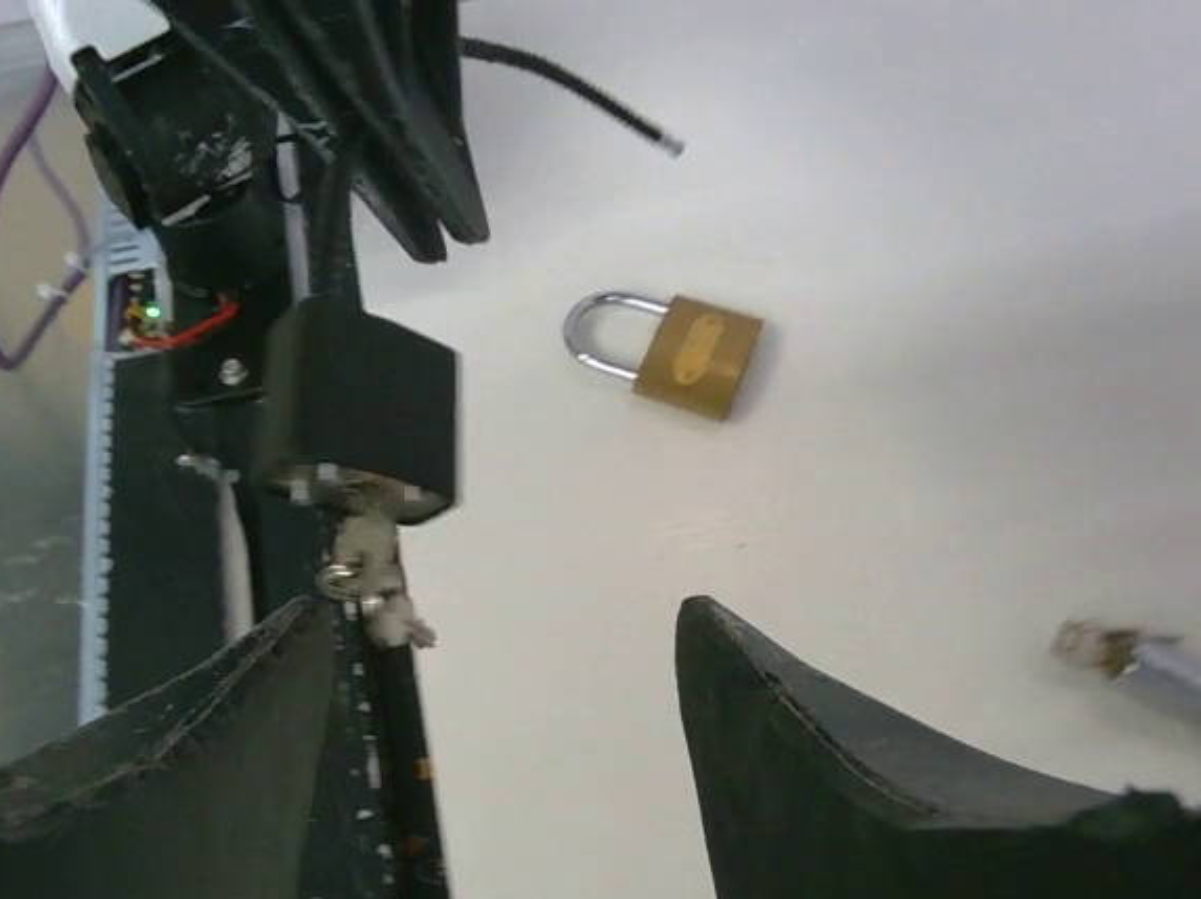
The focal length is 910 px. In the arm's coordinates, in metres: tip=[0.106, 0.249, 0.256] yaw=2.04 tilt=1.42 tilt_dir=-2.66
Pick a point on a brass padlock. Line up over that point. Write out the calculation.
Brass padlock: pixel (703, 344)
Where the gripper would land: (548, 864)
Error right in the image ≈ 0.088 m
Error up in the image ≈ 0.250 m
Image right, in the arm's axes = (cos(yaw), sin(yaw)) = (cos(2.04), sin(2.04)) = (-0.452, 0.892)
Image up, in the arm's axes = (-sin(yaw), cos(yaw)) = (-0.892, -0.452)
Move = error right × image right + error up × image up = 0.088 × (-0.452, 0.892) + 0.250 × (-0.892, -0.452) = (-0.263, -0.035) m
Target = tip + move = (0.106, 0.249) + (-0.263, -0.035) = (-0.157, 0.214) m
Distance to move = √((-0.263)² + (-0.035)²) = 0.265 m
Lined up to begin with (within 0.02 m)? 0.265 ≥ 0.02, so no
